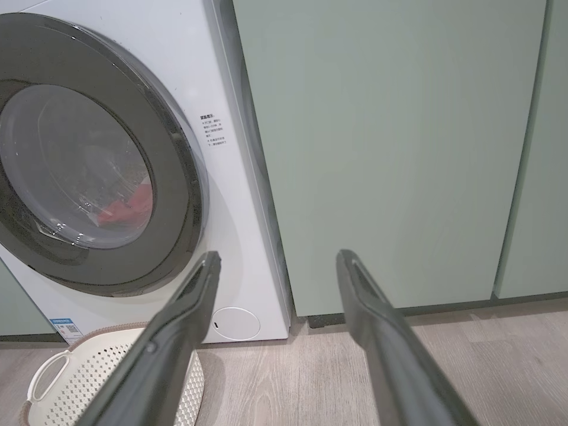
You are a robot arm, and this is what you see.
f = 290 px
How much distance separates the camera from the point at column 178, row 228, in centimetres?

Approximately 52.0 centimetres.

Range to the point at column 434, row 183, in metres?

It's roughly 0.520 metres from the lens.

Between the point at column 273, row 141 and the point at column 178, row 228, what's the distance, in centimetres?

The distance is about 22.9 centimetres.

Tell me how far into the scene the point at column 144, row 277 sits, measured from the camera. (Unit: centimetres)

Looks like 57.1 centimetres.

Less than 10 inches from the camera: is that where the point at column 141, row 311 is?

No

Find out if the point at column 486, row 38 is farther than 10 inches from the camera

Yes

